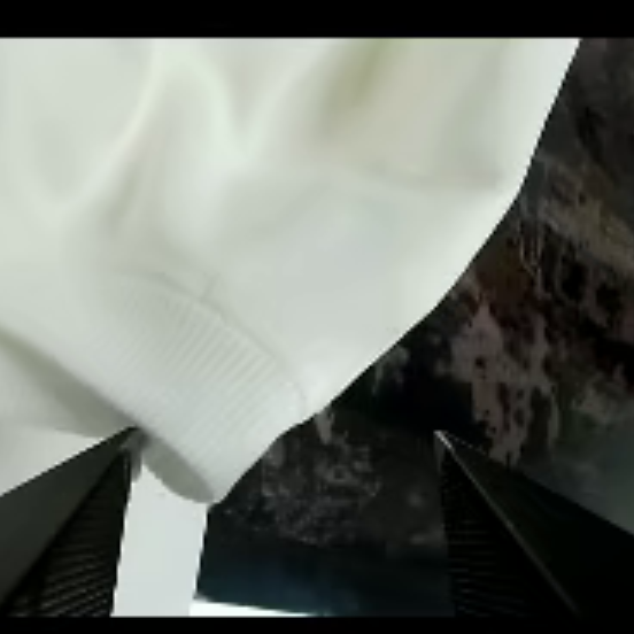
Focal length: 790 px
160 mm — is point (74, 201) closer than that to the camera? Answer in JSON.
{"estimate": false}
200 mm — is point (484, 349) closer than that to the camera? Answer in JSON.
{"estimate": false}
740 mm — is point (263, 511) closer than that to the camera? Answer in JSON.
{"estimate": true}
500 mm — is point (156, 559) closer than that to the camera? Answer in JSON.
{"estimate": true}
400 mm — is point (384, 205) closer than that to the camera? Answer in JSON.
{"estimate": true}
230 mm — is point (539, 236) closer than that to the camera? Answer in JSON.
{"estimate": false}
